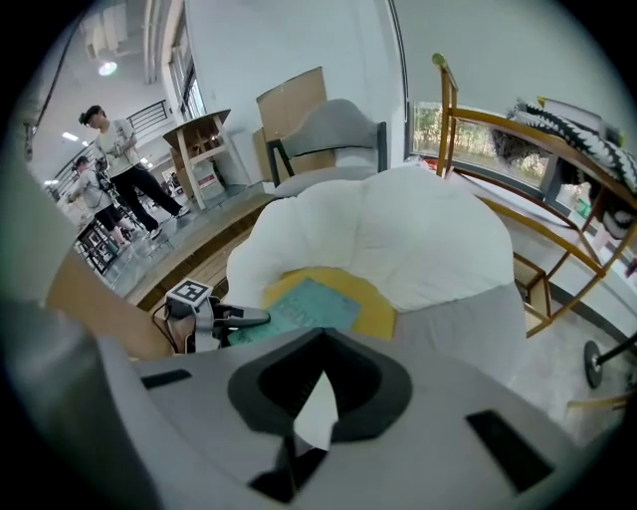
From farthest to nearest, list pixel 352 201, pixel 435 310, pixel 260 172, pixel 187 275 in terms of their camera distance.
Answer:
pixel 260 172, pixel 187 275, pixel 352 201, pixel 435 310

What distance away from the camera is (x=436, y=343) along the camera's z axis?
262 mm

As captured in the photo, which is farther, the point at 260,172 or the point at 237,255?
the point at 260,172

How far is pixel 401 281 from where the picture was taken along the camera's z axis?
382 mm

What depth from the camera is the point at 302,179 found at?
2.031 feet

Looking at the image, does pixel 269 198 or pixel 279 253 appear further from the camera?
pixel 269 198

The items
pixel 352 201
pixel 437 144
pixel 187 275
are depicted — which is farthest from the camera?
pixel 187 275

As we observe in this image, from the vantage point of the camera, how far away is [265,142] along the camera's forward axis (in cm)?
108.8

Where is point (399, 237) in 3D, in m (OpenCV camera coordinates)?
(0.206, -0.042, 0.371)

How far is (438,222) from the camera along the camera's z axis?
0.982 ft

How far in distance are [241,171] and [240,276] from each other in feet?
4.098

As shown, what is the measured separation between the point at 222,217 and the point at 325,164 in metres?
0.988

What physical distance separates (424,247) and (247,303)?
1.842 feet

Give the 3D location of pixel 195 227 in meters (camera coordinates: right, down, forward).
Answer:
(-1.114, -0.228, 1.089)

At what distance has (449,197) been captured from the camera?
0.284 meters

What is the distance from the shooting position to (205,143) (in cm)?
154.6

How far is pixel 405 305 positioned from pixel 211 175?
7.042ft

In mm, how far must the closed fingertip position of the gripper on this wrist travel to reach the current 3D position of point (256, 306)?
440

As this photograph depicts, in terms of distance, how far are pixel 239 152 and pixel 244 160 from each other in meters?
0.089

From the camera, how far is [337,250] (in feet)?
1.658

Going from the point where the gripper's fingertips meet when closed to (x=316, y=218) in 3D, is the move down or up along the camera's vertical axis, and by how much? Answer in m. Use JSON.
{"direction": "up", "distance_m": 0.170}

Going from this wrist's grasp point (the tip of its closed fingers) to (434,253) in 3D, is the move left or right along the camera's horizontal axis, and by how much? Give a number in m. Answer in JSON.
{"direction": "right", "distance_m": 0.275}

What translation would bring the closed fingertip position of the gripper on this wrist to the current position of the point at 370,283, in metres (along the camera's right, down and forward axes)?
(0.166, 0.044, 0.363)

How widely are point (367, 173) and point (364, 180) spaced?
0.492ft

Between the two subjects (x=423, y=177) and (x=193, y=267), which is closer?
(x=423, y=177)

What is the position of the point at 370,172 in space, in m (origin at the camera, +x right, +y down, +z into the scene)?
(0.194, -0.319, 0.538)

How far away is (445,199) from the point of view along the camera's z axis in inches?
11.36
